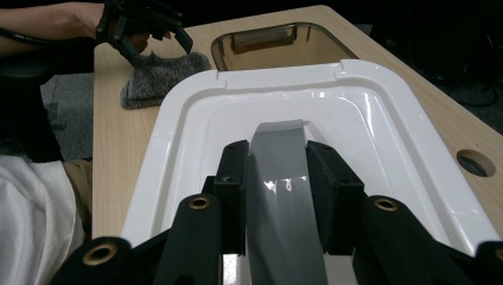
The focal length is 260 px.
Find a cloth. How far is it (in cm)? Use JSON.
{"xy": [163, 73], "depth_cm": 43.3}
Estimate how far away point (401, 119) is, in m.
0.146
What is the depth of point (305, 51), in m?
0.391
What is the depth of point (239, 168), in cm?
8.0
